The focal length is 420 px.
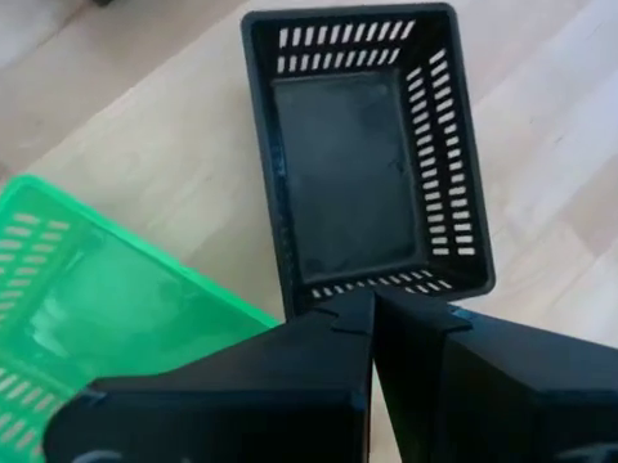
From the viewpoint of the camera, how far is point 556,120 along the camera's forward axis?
0.868 ft

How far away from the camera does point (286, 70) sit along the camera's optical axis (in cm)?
23.5

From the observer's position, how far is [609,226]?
273 millimetres

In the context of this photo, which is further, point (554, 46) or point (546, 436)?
point (554, 46)

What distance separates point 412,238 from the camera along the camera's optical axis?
254mm

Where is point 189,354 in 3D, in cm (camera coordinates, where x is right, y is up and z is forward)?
(-6.4, -6.6, 22.5)

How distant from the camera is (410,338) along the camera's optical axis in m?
0.073

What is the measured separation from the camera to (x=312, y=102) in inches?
9.53

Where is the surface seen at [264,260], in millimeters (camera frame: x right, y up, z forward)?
(-24, -16, 231)

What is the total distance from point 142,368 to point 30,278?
70 mm

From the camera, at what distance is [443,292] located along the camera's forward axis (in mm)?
209

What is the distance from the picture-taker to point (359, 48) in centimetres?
23.0

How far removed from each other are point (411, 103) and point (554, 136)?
10.1 centimetres

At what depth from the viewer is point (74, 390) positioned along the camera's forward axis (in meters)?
0.214

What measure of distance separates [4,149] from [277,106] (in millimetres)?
138

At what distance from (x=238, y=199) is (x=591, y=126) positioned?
0.237 m

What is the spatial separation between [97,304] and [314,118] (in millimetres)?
155

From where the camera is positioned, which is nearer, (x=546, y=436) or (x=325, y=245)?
(x=546, y=436)

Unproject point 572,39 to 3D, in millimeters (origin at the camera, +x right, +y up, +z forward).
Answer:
(174, 127, 266)

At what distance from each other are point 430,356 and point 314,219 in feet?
0.610

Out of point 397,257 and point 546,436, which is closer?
point 546,436
